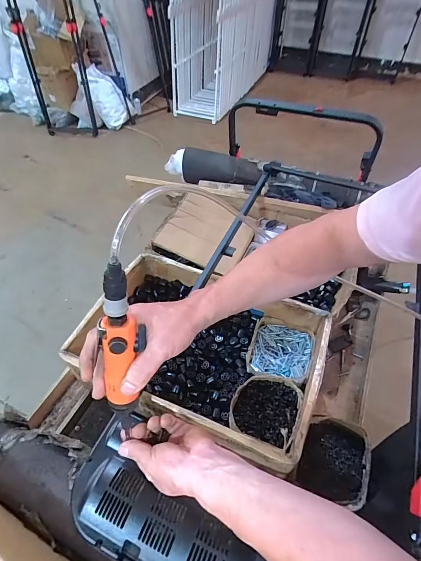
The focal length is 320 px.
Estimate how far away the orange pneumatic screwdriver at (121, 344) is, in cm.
36.3
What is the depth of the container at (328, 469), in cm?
66.2
